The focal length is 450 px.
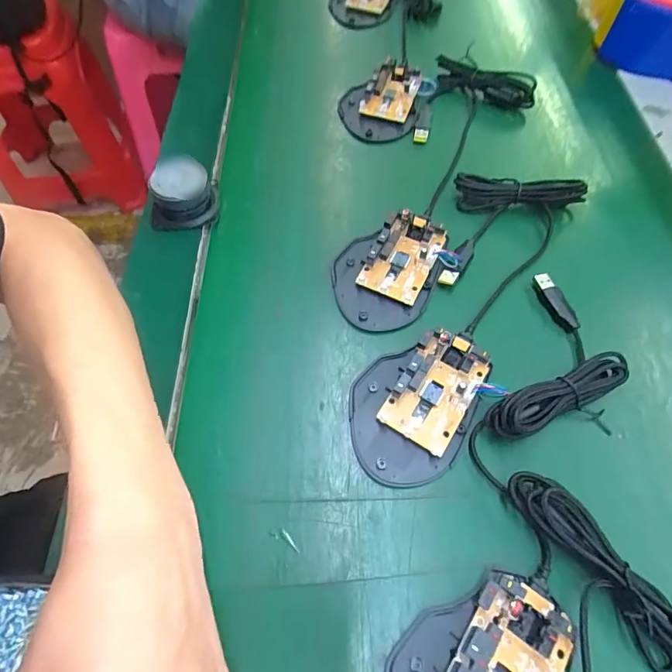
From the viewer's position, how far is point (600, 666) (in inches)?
8.62

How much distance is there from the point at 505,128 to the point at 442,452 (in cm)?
32.0

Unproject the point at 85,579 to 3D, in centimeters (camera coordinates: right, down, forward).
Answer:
(-9.1, 8.8, 16.4)

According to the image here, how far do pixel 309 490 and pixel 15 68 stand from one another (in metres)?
1.091

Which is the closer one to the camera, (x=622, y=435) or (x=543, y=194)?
(x=622, y=435)

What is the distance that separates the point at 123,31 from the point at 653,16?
2.900ft

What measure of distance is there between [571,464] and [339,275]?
192 mm

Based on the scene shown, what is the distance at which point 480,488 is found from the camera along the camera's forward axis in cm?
26.0

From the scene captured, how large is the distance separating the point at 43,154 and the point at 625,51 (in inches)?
56.64

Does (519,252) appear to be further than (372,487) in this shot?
Yes

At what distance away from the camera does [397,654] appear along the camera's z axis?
21.8cm

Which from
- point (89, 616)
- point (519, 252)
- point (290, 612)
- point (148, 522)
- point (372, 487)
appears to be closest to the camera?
point (89, 616)

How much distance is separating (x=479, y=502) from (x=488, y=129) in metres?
0.338

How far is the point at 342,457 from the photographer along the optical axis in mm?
266

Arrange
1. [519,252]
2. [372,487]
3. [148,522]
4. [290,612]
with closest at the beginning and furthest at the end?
1. [148,522]
2. [290,612]
3. [372,487]
4. [519,252]

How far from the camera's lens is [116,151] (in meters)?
1.117

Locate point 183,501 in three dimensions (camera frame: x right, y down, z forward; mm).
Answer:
(-68, 74, 202)

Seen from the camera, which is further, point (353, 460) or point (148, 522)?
point (353, 460)

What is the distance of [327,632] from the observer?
22.2 cm

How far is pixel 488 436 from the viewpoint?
0.900 ft

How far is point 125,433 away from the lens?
0.199 metres

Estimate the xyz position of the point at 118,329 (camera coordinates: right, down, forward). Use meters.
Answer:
(-0.125, -0.004, 0.259)

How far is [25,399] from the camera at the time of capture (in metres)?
1.010
